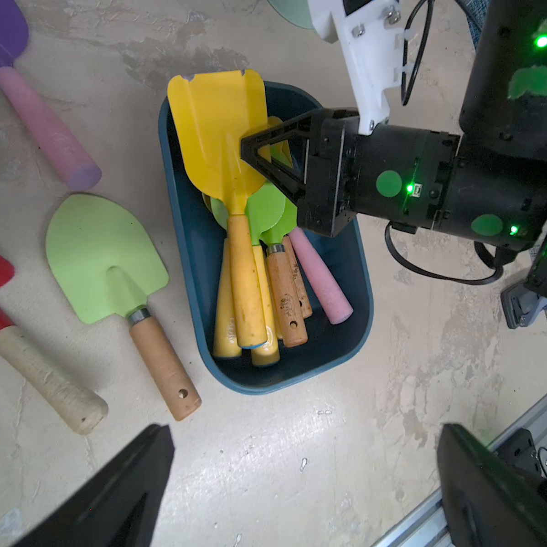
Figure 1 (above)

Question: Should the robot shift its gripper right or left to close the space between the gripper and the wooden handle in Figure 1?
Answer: left

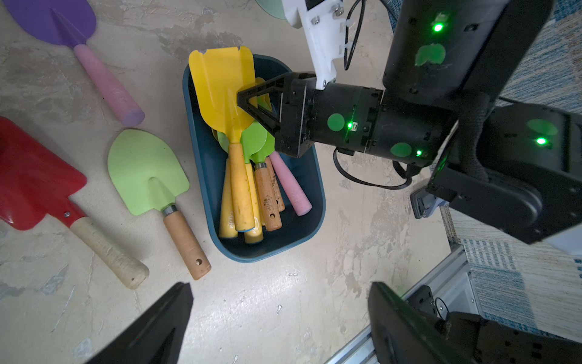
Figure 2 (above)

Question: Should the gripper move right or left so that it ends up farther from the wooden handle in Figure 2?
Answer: right

